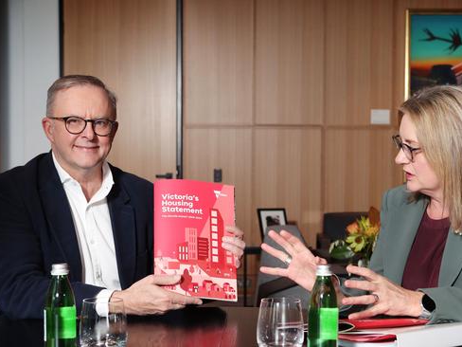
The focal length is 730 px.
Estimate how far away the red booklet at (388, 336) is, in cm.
184.4
